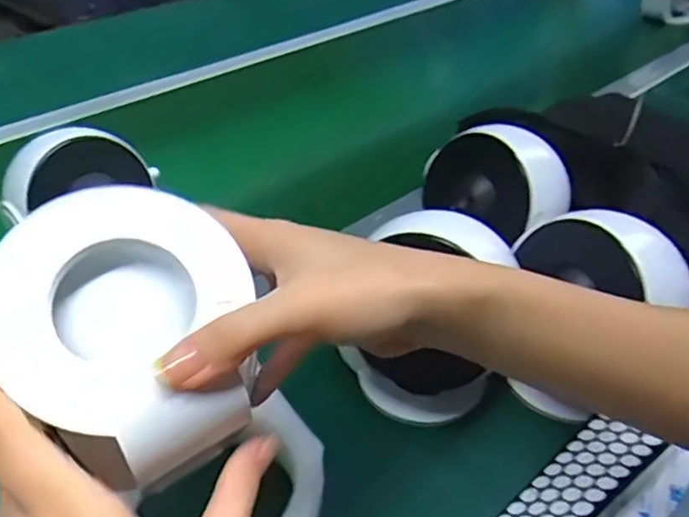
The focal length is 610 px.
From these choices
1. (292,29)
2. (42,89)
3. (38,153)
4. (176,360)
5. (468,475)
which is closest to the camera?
(176,360)

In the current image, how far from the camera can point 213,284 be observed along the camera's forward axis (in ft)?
0.70

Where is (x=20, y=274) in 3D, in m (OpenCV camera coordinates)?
(-0.104, 0.005, 0.196)

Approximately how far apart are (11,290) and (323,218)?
5.368ft

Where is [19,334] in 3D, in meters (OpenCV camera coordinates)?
(-0.101, 0.024, 0.190)

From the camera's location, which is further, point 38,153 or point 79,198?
point 38,153

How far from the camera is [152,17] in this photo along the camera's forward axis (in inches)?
64.82

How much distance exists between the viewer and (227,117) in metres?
1.61

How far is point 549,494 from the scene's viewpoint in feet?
1.04

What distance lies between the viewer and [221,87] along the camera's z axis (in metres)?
1.56

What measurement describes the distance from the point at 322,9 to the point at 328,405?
164.5 cm

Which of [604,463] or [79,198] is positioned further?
[604,463]

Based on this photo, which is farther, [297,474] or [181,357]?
[297,474]

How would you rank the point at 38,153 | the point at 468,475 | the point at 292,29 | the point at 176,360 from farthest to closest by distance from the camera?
the point at 292,29 → the point at 38,153 → the point at 468,475 → the point at 176,360

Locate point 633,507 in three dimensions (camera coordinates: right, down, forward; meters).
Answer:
(0.164, 0.141, 0.346)

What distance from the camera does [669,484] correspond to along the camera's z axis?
0.35 metres

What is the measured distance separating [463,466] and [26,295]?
276 millimetres

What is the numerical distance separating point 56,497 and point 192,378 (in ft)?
0.16

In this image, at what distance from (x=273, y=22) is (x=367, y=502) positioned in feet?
5.24

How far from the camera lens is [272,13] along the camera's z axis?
5.674ft

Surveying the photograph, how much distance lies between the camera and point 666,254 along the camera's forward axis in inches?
14.35

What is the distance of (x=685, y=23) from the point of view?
1.04 meters
